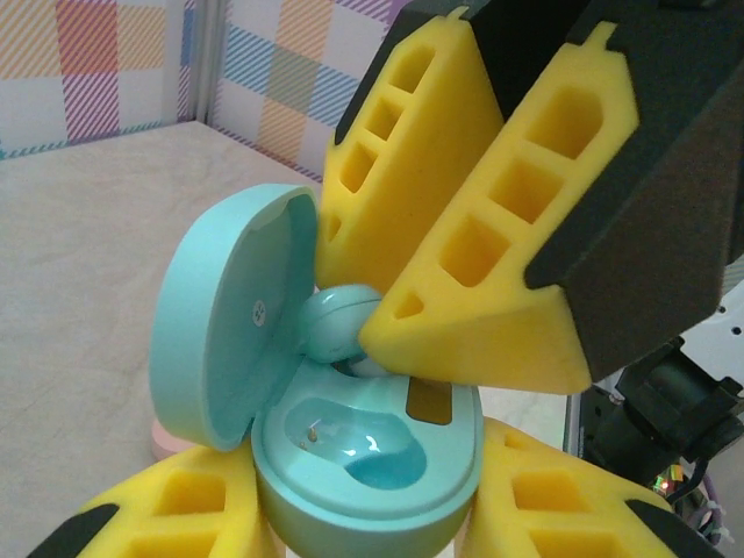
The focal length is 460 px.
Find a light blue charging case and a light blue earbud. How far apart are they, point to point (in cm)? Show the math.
Light blue charging case: at (373, 466), depth ~ 7.3 cm
Light blue earbud: at (336, 319), depth ~ 8.6 cm
Gap across the image ~ 2.4 cm
Depth gap = 8.6 - 7.3 = 1.3 cm
Total distance = sqrt(gap across the image**2 + depth gap**2) = sqrt(2.4**2 + 1.3**2) = 2.7 cm
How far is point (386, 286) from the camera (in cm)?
10.8
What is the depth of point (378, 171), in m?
0.09
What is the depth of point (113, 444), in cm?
31.7
